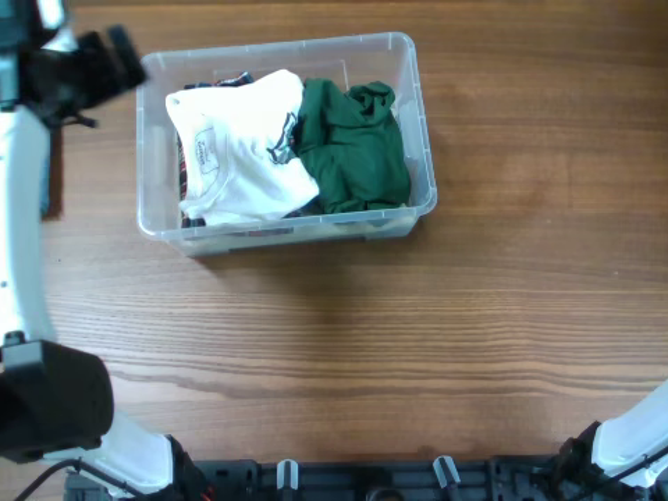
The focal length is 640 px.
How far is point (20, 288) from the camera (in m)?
0.424
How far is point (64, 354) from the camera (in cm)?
42.8
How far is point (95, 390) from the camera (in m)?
0.469
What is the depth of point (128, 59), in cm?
65.2
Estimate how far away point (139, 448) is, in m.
0.613
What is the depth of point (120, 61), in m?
0.653
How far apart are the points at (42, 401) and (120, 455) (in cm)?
16.1
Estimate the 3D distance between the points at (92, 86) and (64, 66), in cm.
5.4
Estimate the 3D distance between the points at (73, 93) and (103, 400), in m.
0.296
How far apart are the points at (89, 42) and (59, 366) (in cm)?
35.9
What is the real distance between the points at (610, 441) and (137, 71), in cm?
62.2
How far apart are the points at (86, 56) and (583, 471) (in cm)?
67.2
